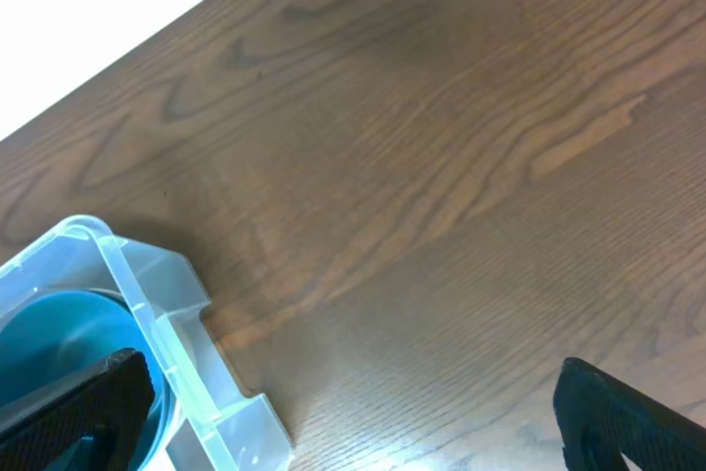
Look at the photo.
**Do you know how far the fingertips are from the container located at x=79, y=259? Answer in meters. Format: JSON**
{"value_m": 0.340}

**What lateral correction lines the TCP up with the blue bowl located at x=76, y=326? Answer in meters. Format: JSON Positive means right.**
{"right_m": -0.252}

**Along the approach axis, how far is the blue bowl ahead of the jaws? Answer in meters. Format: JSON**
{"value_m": 0.245}

